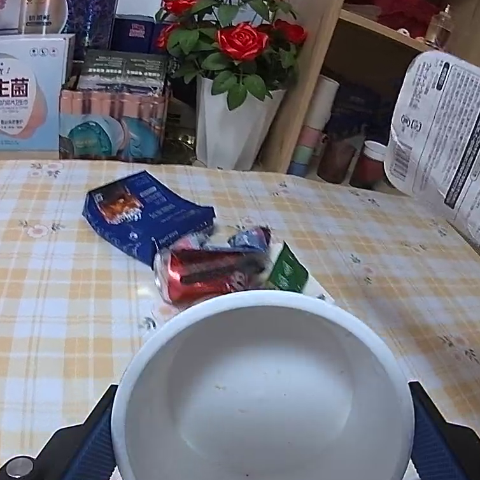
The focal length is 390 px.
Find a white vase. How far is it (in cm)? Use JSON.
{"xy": [230, 120], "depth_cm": 68.7}
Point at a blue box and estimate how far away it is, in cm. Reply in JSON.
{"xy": [148, 215], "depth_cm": 51.7}
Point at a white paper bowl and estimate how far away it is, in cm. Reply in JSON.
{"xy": [262, 419], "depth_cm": 13.1}
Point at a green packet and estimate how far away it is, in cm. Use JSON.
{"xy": [289, 270], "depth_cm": 43.9}
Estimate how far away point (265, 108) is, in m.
0.691
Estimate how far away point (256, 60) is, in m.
0.615
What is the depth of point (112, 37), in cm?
70.8
